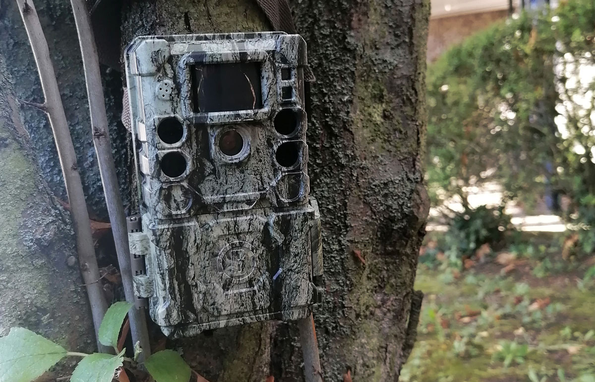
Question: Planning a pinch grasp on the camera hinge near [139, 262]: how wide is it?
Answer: 0.7 centimetres

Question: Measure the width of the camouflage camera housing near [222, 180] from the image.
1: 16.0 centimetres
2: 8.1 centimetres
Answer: 2: 8.1 centimetres

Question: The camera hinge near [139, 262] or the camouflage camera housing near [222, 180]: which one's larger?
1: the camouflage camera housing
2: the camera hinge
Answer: 1: the camouflage camera housing

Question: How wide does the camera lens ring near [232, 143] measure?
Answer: 1.8 centimetres

